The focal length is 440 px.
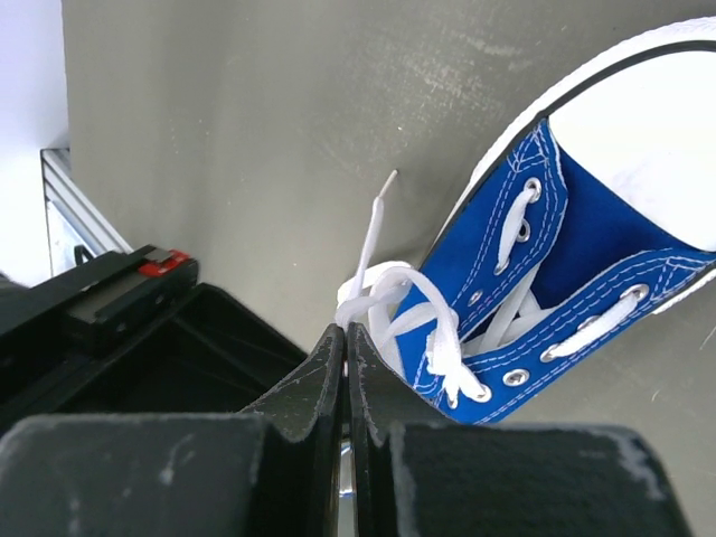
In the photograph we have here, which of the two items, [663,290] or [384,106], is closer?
[663,290]

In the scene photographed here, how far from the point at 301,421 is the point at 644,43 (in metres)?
0.151

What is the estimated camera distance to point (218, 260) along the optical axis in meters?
0.383

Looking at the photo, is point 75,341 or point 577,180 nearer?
point 75,341

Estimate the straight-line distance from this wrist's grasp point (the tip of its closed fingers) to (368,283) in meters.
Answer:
0.118

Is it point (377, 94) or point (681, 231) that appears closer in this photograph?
point (681, 231)

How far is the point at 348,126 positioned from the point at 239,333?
14.8 cm

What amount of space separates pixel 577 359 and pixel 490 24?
148 mm

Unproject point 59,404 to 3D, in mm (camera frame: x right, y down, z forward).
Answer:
(-68, 30, 99)

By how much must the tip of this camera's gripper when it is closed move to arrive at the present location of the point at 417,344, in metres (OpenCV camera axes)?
(0.032, 0.014, 0.057)

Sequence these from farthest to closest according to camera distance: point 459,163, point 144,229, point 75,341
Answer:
point 144,229 > point 459,163 > point 75,341

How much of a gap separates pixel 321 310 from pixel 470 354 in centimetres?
16.1

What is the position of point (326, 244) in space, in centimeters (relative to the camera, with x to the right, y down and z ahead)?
(-2.1, -1.9, 29.5)

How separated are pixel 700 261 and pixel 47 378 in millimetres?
189

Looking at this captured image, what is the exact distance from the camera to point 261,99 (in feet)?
0.965

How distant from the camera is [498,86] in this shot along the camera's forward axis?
0.647ft

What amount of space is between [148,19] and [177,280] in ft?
1.009

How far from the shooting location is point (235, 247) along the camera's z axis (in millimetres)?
362

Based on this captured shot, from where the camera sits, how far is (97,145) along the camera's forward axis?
470 mm

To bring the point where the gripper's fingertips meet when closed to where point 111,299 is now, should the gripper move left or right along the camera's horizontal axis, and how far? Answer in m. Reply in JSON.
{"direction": "left", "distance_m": 0.066}

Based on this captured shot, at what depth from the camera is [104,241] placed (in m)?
0.525

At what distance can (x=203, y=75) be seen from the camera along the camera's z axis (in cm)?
32.5

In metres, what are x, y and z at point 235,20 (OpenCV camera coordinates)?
(-0.081, -0.167, 0.288)

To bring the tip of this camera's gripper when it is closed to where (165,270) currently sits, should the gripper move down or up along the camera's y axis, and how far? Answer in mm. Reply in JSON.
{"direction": "up", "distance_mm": 21}

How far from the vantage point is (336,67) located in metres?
0.249

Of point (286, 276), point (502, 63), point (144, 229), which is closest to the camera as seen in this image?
point (502, 63)

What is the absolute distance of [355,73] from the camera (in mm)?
242
